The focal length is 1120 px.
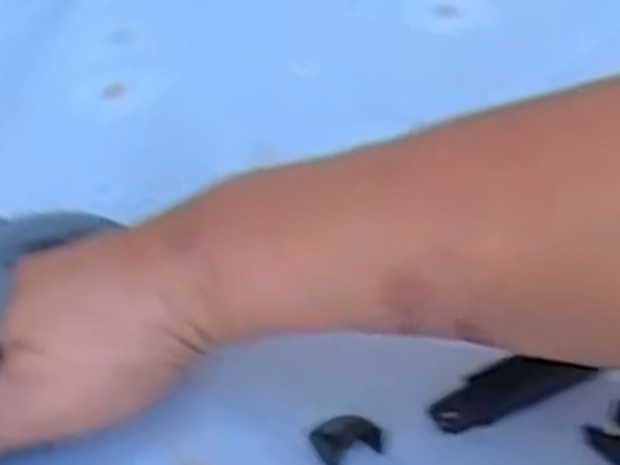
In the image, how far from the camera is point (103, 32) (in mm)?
575

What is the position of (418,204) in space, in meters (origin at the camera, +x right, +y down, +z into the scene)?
(0.029, -0.007, 0.305)

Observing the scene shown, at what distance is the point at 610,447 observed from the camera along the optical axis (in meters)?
0.342

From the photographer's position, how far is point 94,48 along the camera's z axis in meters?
0.563

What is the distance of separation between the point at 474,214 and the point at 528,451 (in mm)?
91

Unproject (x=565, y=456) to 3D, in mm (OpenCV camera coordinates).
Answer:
(77, 68, 344)

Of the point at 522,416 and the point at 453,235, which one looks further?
the point at 522,416

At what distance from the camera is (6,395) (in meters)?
0.313

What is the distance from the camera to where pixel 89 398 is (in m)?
0.316

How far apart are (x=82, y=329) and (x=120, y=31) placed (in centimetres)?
29.1

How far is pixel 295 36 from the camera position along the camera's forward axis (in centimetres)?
57.2

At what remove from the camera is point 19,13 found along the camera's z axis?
0.599m

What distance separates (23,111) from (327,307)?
0.855 ft

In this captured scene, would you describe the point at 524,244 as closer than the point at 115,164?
Yes

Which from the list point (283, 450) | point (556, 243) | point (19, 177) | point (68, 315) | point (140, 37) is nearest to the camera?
point (556, 243)

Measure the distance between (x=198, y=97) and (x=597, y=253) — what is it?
10.97 inches

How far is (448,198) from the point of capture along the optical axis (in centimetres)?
30.2

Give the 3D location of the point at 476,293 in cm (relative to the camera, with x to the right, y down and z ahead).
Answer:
(4.4, 1.6, 29.9)

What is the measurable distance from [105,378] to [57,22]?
0.323m

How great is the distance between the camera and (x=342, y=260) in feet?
1.012

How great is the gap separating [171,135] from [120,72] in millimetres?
63

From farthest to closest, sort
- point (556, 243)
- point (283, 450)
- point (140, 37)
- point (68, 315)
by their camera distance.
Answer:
point (140, 37) → point (283, 450) → point (68, 315) → point (556, 243)

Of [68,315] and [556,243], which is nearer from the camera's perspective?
[556,243]
